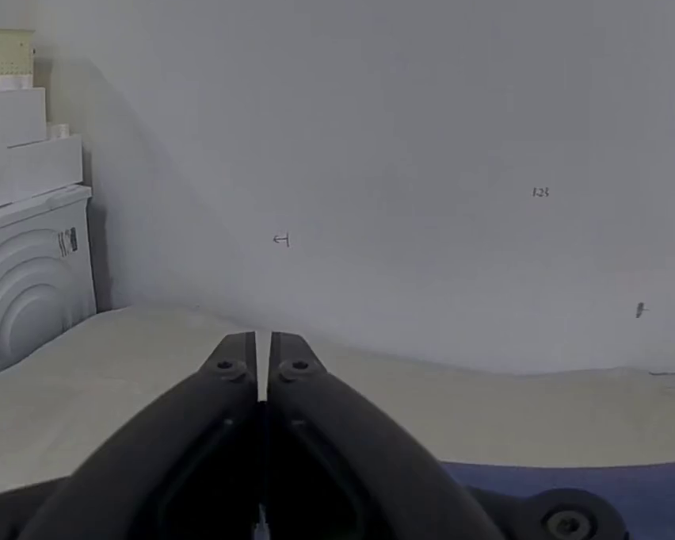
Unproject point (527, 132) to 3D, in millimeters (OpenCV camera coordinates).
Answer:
(450, -292, 962)

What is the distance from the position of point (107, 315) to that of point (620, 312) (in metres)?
1.39

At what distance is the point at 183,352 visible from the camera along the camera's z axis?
3.586 ft

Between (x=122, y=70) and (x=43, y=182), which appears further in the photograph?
(x=122, y=70)

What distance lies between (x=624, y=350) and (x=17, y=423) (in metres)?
1.43

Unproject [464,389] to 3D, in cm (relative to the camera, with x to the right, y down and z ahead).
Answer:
(30.9, 30.0, 107.3)

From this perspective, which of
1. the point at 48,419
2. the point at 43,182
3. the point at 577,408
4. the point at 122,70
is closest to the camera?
the point at 48,419

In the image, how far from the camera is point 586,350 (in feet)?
3.65

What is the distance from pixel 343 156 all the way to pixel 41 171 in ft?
2.76

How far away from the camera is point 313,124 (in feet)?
3.53

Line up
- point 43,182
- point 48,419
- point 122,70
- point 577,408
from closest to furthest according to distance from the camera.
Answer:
1. point 48,419
2. point 577,408
3. point 43,182
4. point 122,70

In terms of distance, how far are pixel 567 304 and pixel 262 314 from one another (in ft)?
2.73

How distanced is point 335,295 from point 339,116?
1.554 feet

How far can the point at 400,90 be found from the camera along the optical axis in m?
0.99

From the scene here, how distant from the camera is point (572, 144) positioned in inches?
37.26

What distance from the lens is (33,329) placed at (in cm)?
107.0

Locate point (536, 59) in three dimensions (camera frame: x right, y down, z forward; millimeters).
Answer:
(476, -443, 895)

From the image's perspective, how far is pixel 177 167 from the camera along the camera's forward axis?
3.989ft

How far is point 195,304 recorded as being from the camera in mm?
1359

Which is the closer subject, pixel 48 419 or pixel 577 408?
pixel 48 419

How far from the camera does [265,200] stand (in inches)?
46.60

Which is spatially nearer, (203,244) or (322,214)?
(322,214)

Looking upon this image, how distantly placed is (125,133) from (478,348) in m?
1.20
